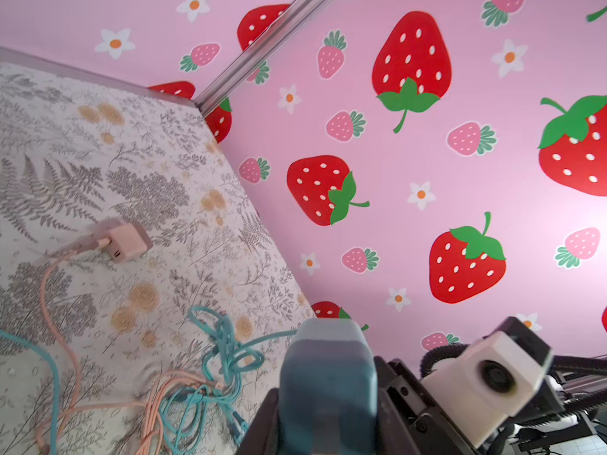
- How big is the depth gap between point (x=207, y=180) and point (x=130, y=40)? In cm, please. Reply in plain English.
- Roughly 11.7 cm farther from the camera.
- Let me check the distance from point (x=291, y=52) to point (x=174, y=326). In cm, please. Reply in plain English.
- roughly 59.7 cm
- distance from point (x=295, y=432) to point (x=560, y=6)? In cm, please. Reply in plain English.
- Roughly 76.6 cm.
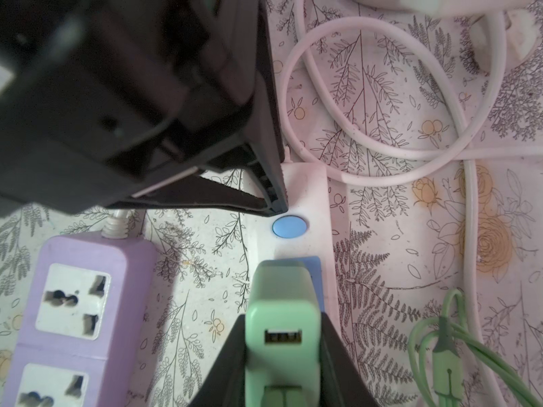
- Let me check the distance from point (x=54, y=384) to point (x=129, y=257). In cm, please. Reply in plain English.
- roughly 7.1 cm
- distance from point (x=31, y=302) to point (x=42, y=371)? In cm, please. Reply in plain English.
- Roughly 3.5 cm.
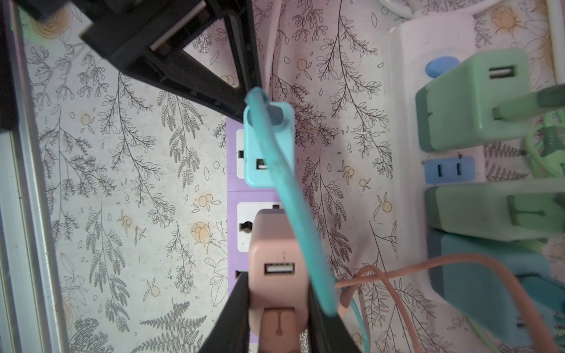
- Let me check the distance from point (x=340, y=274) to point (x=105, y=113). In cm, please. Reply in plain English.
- roughly 25.0 cm
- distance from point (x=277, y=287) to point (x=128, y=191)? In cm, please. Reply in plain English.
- Roughly 17.6 cm.
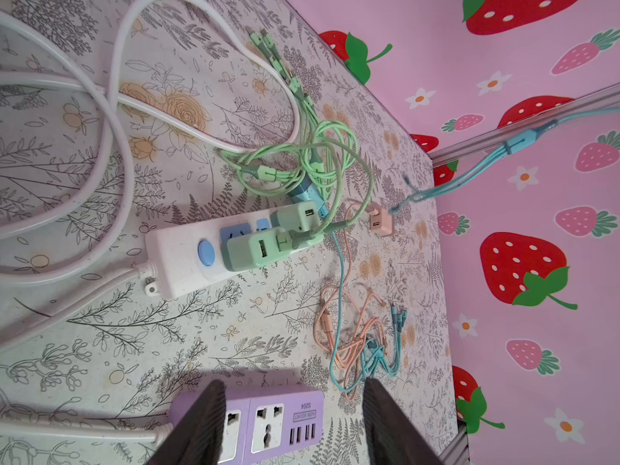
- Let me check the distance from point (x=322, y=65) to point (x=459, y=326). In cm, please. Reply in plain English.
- roughly 70.3 cm
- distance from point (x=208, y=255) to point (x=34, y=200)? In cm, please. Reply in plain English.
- Roughly 11.3 cm.
